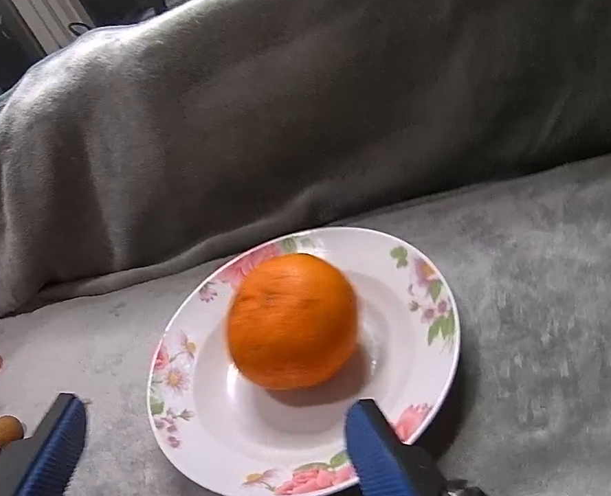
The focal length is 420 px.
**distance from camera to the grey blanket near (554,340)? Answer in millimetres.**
That's 202 millimetres.

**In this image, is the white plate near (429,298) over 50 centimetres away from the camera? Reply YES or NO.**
NO.

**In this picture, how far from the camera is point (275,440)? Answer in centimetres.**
It's roughly 20.6 centimetres from the lens.

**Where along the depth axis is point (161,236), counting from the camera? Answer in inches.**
Point (161,236) sits about 14.0 inches away.

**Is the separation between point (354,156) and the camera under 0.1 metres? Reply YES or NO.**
NO.

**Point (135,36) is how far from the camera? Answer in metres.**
It's roughly 0.257 metres from the lens.

